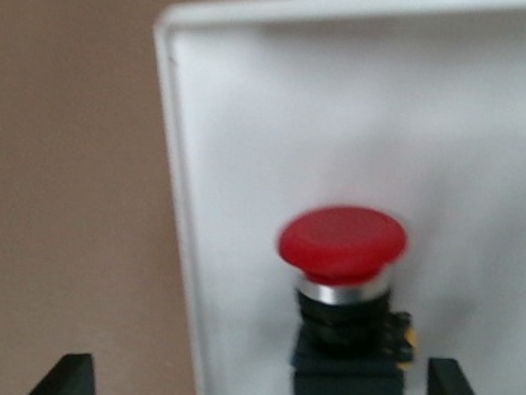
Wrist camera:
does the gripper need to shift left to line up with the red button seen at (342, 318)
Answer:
No.
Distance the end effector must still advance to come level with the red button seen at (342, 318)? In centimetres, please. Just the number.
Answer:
2.1
